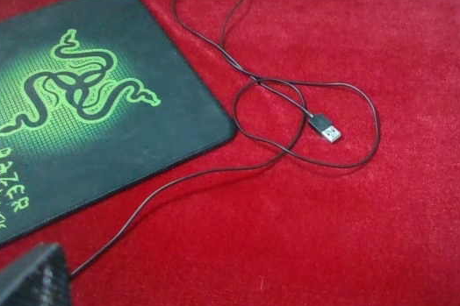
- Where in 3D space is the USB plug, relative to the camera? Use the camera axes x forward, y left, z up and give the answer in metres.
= (0.463, -0.060, 0.019)
